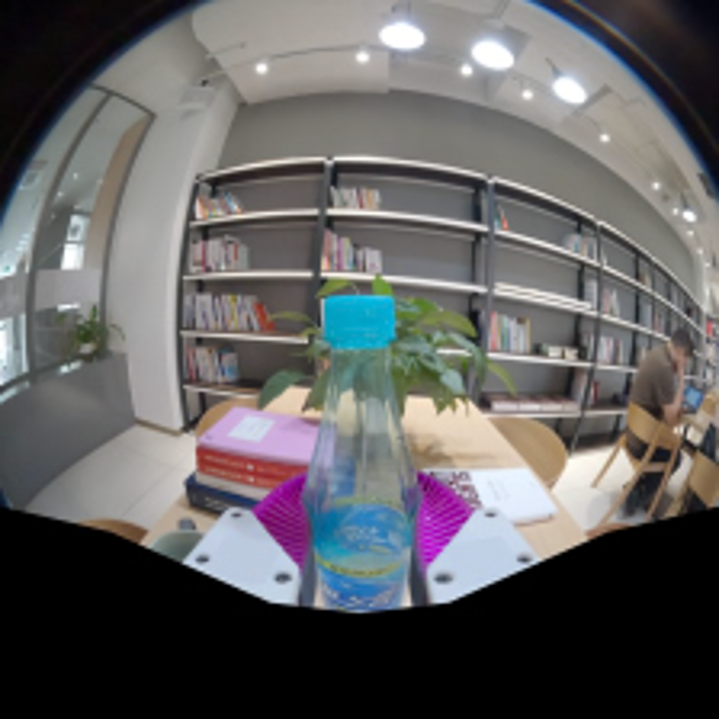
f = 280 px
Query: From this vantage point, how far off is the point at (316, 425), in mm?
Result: 435
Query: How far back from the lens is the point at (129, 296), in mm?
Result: 1634
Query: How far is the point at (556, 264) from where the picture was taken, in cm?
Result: 181.4
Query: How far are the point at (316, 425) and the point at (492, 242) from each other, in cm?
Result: 165.2
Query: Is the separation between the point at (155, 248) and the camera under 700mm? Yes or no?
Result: no
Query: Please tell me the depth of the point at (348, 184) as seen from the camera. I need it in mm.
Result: 1810
